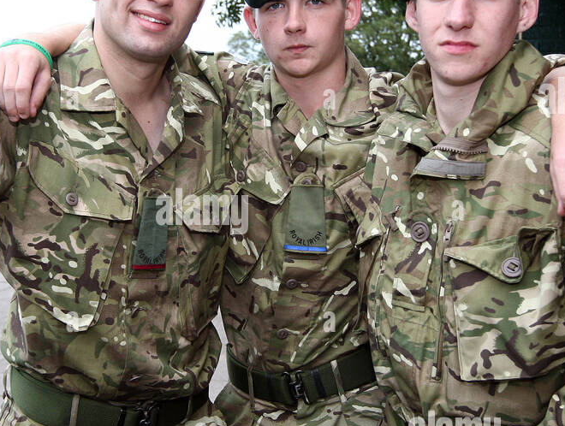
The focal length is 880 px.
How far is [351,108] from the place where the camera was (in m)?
2.85

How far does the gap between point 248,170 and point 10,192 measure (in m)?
0.76

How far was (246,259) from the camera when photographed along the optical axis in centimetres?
272

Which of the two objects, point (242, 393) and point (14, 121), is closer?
point (14, 121)

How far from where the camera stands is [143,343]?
242 centimetres

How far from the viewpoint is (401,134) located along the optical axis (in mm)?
2446

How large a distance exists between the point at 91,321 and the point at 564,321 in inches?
47.0

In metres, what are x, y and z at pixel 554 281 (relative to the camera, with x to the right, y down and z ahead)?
(0.63, 0.16, 2.12)

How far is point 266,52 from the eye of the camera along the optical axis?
2912 mm

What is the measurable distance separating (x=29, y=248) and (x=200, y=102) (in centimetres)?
71

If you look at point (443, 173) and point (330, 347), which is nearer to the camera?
point (443, 173)

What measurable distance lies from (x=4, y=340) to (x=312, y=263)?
3.12 feet

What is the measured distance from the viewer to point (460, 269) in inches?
87.5

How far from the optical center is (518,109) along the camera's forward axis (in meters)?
2.30

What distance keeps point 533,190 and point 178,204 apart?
3.15 feet

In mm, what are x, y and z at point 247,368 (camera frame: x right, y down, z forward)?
(-110, 496, 2801)

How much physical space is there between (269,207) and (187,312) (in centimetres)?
43

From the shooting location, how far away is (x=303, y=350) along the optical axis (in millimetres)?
2700

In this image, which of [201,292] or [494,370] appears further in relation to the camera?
[201,292]

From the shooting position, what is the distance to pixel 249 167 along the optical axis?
9.12 ft

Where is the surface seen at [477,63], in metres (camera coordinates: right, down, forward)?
(0.50, -0.38, 2.34)
